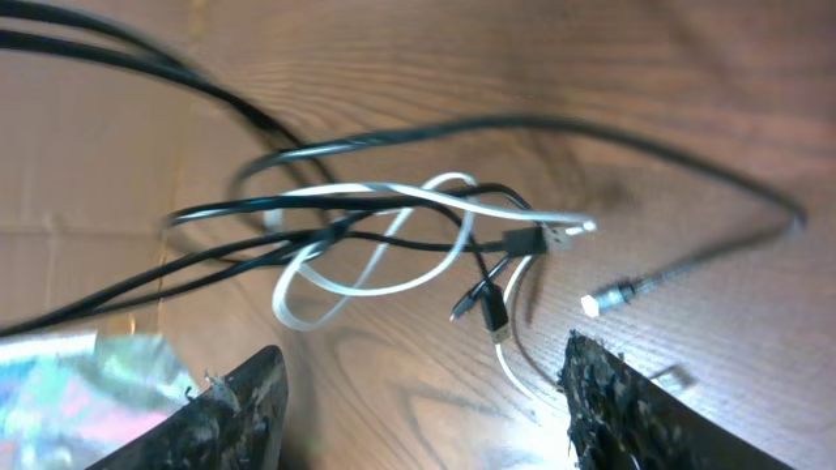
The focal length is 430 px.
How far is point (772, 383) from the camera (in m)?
0.196
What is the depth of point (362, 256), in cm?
41.2
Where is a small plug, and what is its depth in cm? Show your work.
Position in the image: (614, 294)
Opposite edges: (584, 309), (636, 284)
Apparent size = √((636 - 584)² + (309 - 284)²) = 58 px
True size ≈ 3.3 cm
Depth = focal length × true size / apparent size = 430 × 3.3 / 58 = 24.5 cm
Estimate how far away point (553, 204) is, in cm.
27.7
